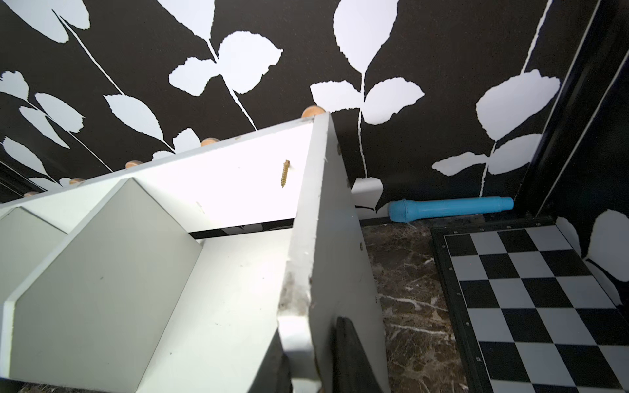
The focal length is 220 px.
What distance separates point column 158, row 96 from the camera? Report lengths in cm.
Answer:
39.2 cm
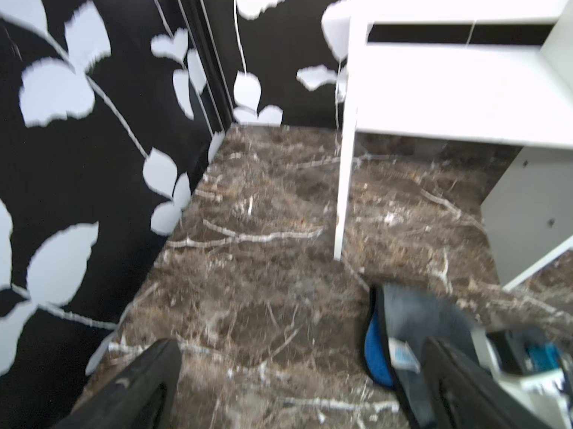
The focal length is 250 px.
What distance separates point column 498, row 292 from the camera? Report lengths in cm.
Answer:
35.1 cm
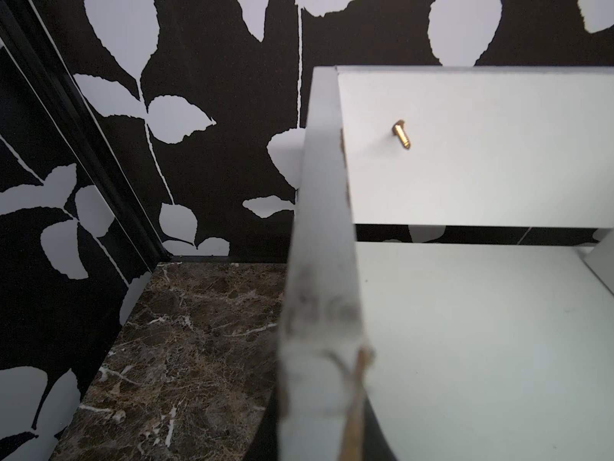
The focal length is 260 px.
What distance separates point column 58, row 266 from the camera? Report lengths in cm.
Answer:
36.9 cm
